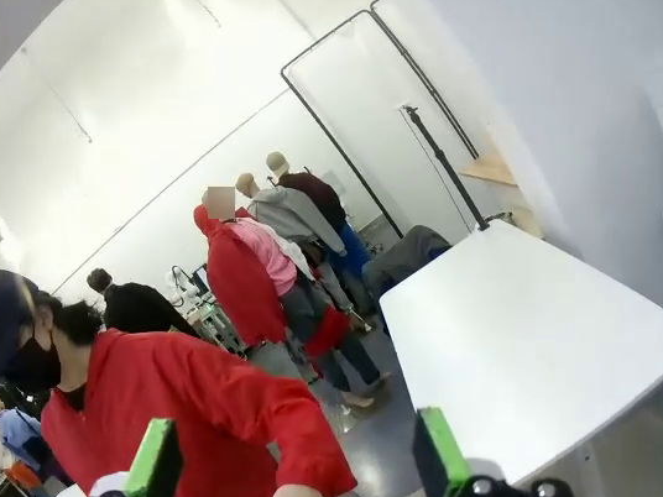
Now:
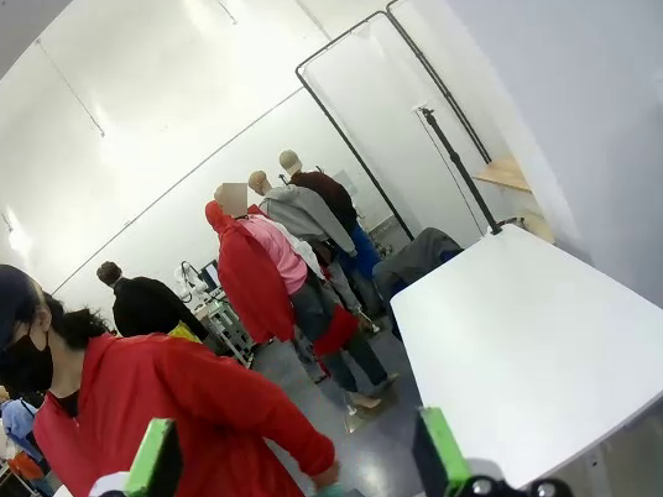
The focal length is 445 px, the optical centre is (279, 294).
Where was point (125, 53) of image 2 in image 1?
[110, 59]
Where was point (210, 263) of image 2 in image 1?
[201, 267]
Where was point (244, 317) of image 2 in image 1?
[235, 319]
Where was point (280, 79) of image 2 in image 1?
[265, 82]
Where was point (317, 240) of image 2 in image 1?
[306, 241]
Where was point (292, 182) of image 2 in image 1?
[280, 183]
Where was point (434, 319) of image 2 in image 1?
[424, 317]
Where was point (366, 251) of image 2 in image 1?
[356, 250]
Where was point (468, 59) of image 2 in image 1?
[450, 56]
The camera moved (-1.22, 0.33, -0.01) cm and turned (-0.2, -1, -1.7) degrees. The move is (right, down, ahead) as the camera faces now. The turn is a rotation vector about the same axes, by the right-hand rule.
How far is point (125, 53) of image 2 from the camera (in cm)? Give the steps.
In image 1: (110, 59)
Lens distortion: too large to triangulate
Depth ≈ 443.3 cm
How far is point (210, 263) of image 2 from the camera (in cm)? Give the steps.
In image 1: (201, 267)
Lens distortion: small
Without the rotation = (201, 267) rotated by (0.2, 1, 1.7) degrees = (210, 263)
Shift in x = 210 - 210 = 0 px, too small to triangulate
Depth ≈ 513.7 cm
